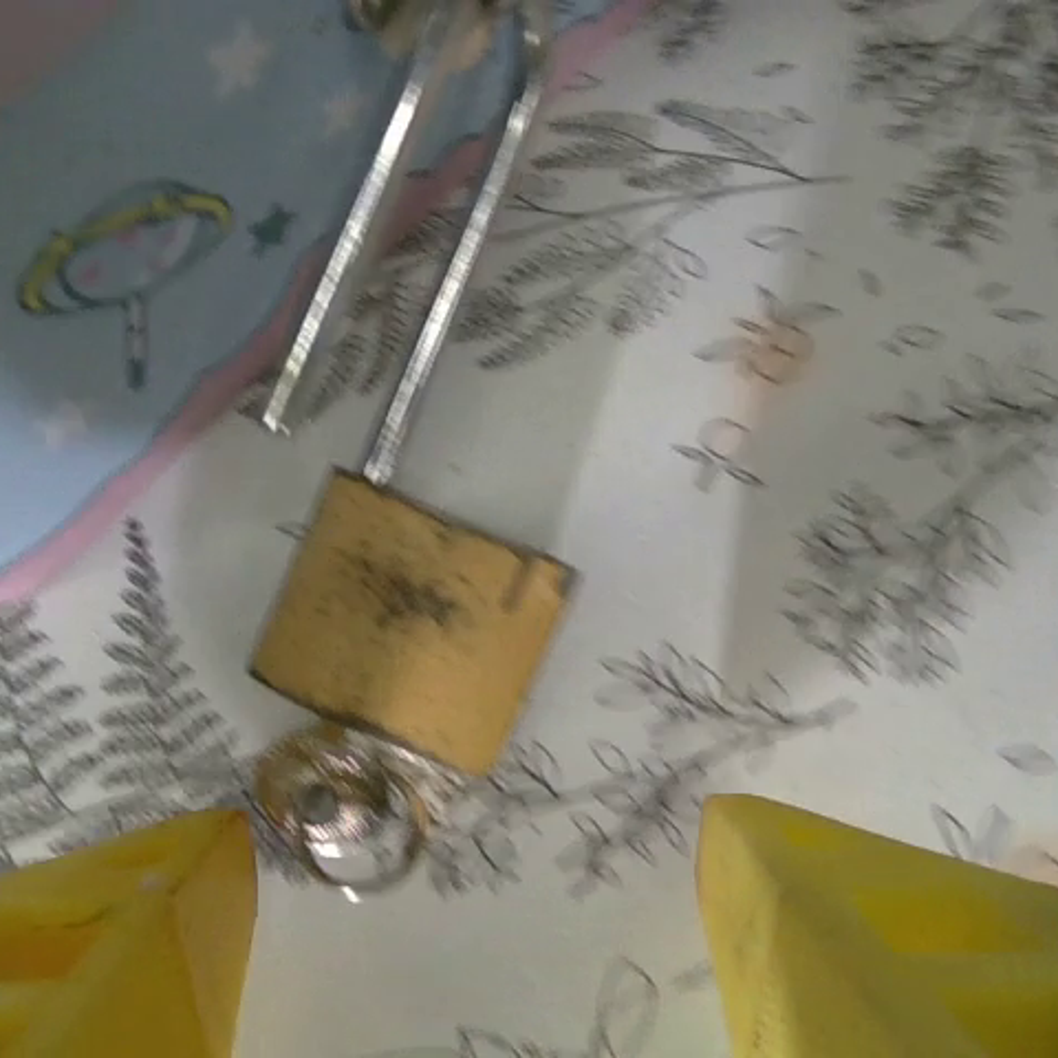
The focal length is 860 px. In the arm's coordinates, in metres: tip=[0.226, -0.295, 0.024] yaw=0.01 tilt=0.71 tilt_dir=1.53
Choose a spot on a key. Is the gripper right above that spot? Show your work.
Key: pixel (338, 799)
Spot straight below the gripper: (472, 838)
Gap right in the image ~ -0.016 m
Gap up in the image ~ 0.004 m
Image right, in the arm's axes = (cos(yaw), sin(yaw)) = (cos(0.01), sin(0.01)) = (1.000, 0.010)
Image up, in the arm's axes = (-sin(yaw), cos(yaw)) = (-0.010, 1.000)
Move = gap right * image right + gap up * image up = -0.016 * (1.000, 0.010) + 0.004 * (-0.010, 1.000) = (-0.016, 0.004) m
Goal = tip + move = (0.226, -0.295) + (-0.016, 0.004) = (0.210, -0.291) m
Distance to move = sqrt((-0.016)**2 + 0.004**2) = 0.016 m
Lined up (within 0.02 m)? 0.016 < 0.02, so yes
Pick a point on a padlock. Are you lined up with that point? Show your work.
Padlock: pixel (406, 622)
Spot straight below the gripper: (472, 838)
Gap right in the image ~ -0.007 m
Gap up in the image ~ 0.023 m
Image right, in the arm's axes = (cos(yaw), sin(yaw)) = (cos(0.01), sin(0.01)) = (1.000, 0.010)
Image up, in the arm's axes = (-sin(yaw), cos(yaw)) = (-0.010, 1.000)
Move = gap right * image right + gap up * image up = -0.007 * (1.000, 0.010) + 0.023 * (-0.010, 1.000) = (-0.007, 0.023) m
Goal = tip + move = (0.226, -0.295) + (-0.007, 0.023) = (0.219, -0.272) m
Distance to move = sqrt((-0.007)**2 + 0.023**2) = 0.024 m
Lined up (within 0.02 m)? 0.024 >= 0.02, so no
